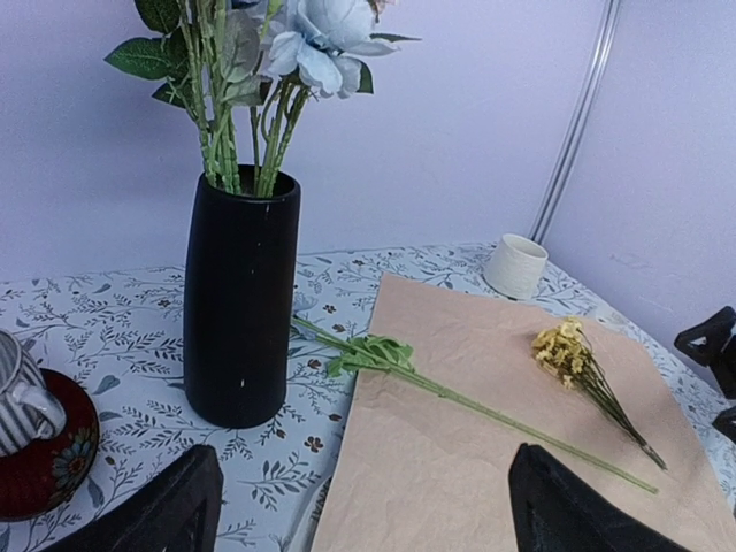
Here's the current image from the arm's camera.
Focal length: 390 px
Query: To bring the striped cup to the middle of the view, should the viewport pan left or right?
Result: left
Query: If the striped cup were packed so it is in the same image column as the black vase, would that mean pushing it right?
Result: yes
Query: Scanning the image from left to right, would you reach the black vase before or after the gripper?
Result: before
